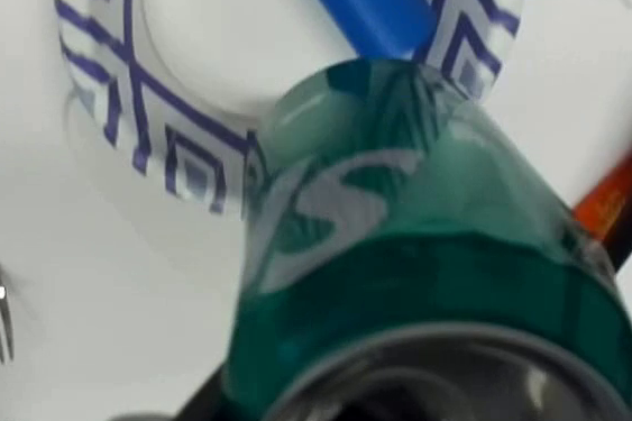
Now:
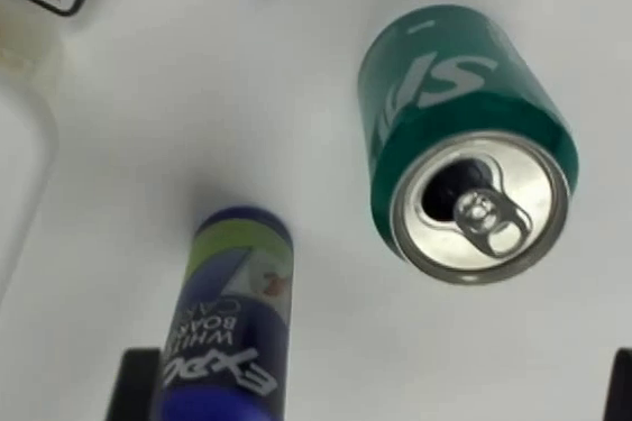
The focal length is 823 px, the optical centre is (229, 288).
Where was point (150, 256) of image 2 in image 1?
out of view
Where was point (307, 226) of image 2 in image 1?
out of view
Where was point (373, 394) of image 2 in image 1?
out of view
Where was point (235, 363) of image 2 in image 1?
out of view
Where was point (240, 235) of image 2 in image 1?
out of view
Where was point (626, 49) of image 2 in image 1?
out of view
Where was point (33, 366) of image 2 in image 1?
out of view
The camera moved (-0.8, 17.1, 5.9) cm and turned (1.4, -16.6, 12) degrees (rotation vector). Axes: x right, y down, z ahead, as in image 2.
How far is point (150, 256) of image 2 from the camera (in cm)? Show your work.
Match in image 1: out of view, so can't triangulate
Depth ~ 40.8 cm
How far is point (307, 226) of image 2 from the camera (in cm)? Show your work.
Match in image 1: out of view, so can't triangulate
Depth ~ 39.0 cm
